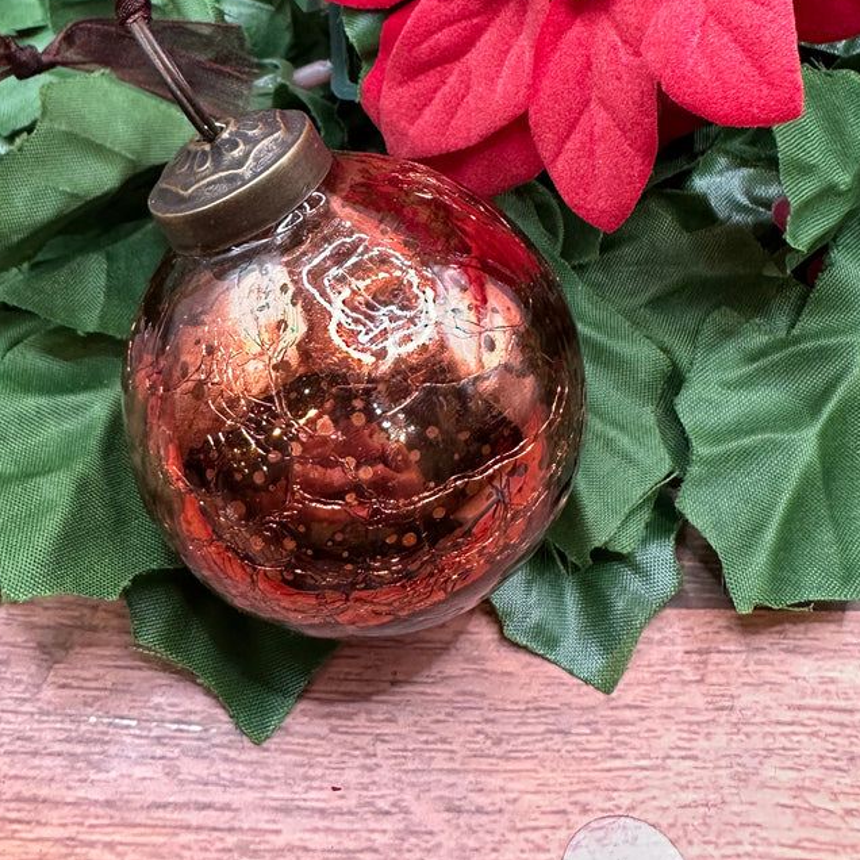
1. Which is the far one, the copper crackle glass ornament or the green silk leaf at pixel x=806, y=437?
green silk leaf
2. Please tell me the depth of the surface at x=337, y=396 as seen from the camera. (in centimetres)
30.9
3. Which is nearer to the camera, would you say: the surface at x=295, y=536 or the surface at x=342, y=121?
surface at x=295, y=536
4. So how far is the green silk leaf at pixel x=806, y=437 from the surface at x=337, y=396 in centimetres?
10.3
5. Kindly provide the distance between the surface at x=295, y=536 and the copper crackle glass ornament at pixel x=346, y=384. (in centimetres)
2.6
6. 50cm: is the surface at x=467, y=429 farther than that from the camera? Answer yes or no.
No
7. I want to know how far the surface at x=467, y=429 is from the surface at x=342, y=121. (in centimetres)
10.8
